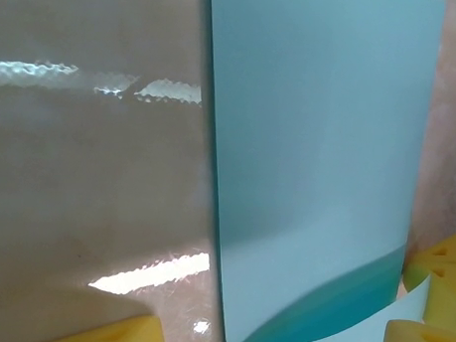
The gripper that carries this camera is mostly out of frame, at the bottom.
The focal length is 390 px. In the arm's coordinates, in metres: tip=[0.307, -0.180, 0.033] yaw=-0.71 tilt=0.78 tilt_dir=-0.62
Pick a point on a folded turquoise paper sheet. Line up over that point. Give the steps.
Folded turquoise paper sheet: at (317, 151)
Spot straight below the gripper: (224, 300)
Offset right in the image ≈ 0.035 m
Offset up in the image ≈ 0.036 m
Image right, in the arm's axes = (cos(yaw), sin(yaw)) = (cos(-0.71), sin(-0.71)) = (0.758, -0.652)
Image up, in the arm's axes = (-sin(yaw), cos(yaw)) = (0.652, 0.758)
Move = offset right × image right + offset up × image up = 0.035 × (0.758, -0.652) + 0.036 × (0.652, 0.758) = (0.050, 0.004) m
New position = tip + move = (0.307, -0.180) + (0.050, 0.004) = (0.357, -0.176) m
Distance to move = √(0.050² + 0.004²) = 0.050 m
Lined up before the move (within 0.02 m)? 0.050 ≥ 0.02, so no
